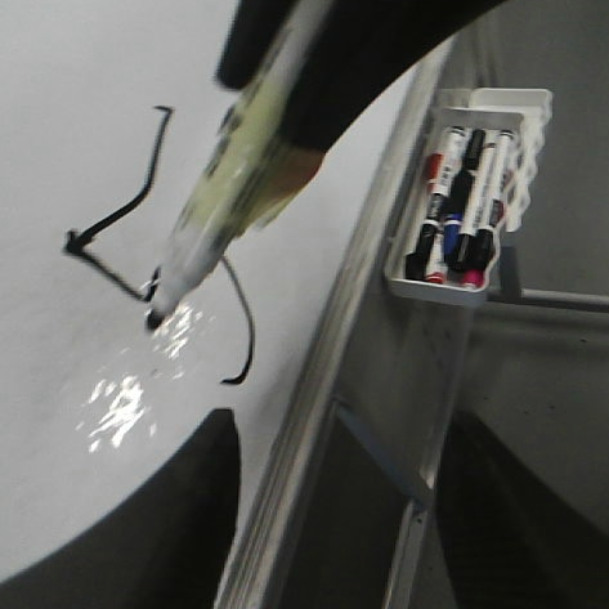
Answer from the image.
Q1. What's the horizontal offset of the whiteboard near [61, 403] from the tool tip in this view, in centimeters?
A1. Left by 11.1cm

Q2. Would moving the gripper 24cm in its pointing direction leave it still before the whiteboard near [61, 403]? (yes/no)
A2. No

